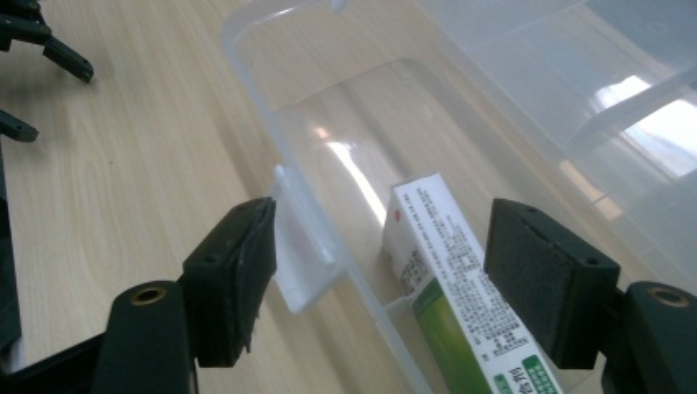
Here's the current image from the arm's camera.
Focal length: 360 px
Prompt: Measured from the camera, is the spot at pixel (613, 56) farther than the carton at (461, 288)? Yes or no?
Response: yes

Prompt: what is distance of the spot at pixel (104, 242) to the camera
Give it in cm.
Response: 28.3 cm from the camera.

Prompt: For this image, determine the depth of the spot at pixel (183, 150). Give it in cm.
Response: About 32.1 cm from the camera.

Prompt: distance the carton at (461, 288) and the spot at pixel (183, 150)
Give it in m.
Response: Around 0.268 m.

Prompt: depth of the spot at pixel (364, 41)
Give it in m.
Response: That's 0.378 m.

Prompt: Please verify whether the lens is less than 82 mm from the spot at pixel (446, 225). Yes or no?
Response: no

